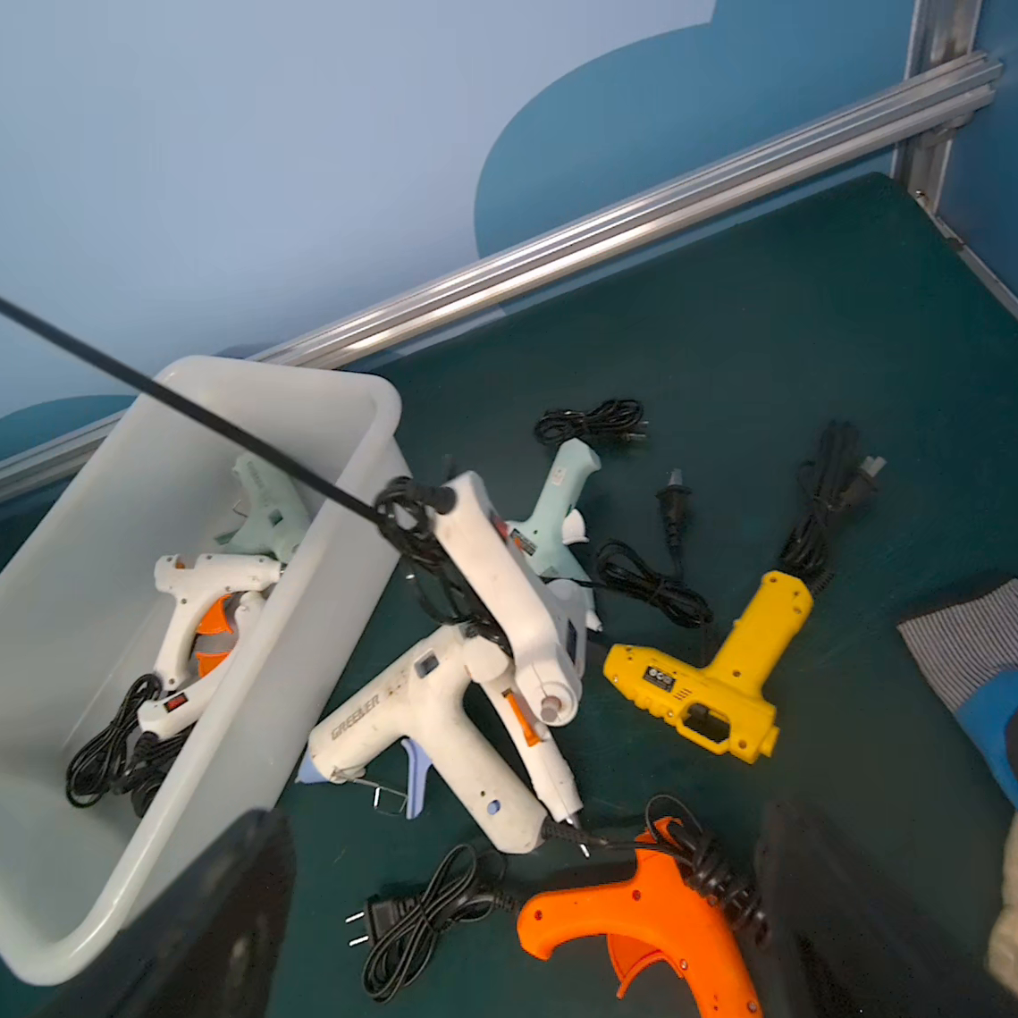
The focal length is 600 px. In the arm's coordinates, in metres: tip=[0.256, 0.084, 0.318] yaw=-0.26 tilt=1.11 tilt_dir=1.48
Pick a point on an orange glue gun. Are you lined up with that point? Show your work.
Orange glue gun: at (659, 921)
Going straight down, the gripper lands at: (698, 936)
Gap right in the picture ≈ -0.020 m
Gap up in the picture ≈ 0.006 m
Picture right, in the arm's axes = (cos(yaw), sin(yaw)) = (cos(-0.26), sin(-0.26)) = (0.966, -0.257)
Picture up, in the arm's axes = (-sin(yaw), cos(yaw)) = (0.257, 0.966)
Move = gap right · picture right + gap up · picture up = -0.020 · (0.966, -0.257) + 0.006 · (0.257, 0.966) = (-0.018, 0.011) m
Goal = tip + move = (0.256, 0.084) + (-0.018, 0.011) = (0.238, 0.095) m
Length of the move = √((-0.018)² + 0.011²) = 0.021 m
Lined up (within 0.02 m)? 0.021 ≥ 0.02, so no
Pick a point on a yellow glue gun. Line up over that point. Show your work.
Yellow glue gun: at (712, 705)
Going straight down, the gripper lands at: (698, 936)
Gap right in the picture ≈ 0.028 m
Gap up in the picture ≈ 0.109 m
Picture right, in the arm's axes = (cos(yaw), sin(yaw)) = (cos(-0.26), sin(-0.26)) = (0.966, -0.257)
Picture up, in the arm's axes = (-sin(yaw), cos(yaw)) = (0.257, 0.966)
Move = gap right · picture right + gap up · picture up = 0.028 · (0.966, -0.257) + 0.109 · (0.257, 0.966) = (0.055, 0.098) m
Goal = tip + move = (0.256, 0.084) + (0.055, 0.098) = (0.311, 0.182) m
Length of the move = √(0.055² + 0.098²) = 0.112 m
Lined up before the move (within 0.02 m)? 0.112 ≥ 0.02, so no
